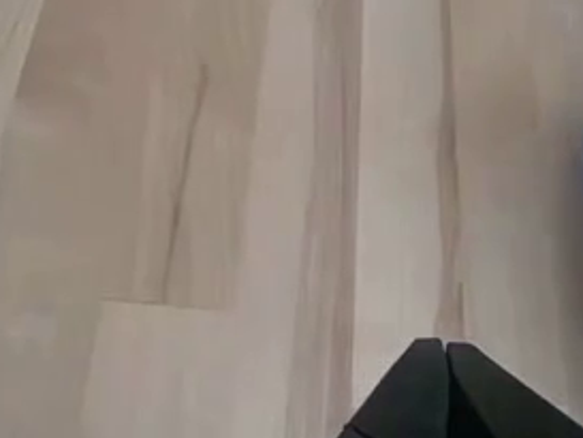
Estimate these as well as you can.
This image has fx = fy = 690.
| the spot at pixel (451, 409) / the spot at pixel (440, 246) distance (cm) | 22.0 |
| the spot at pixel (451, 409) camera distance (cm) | 8.0 |
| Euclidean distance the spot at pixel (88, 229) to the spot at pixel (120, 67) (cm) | 7.6 |
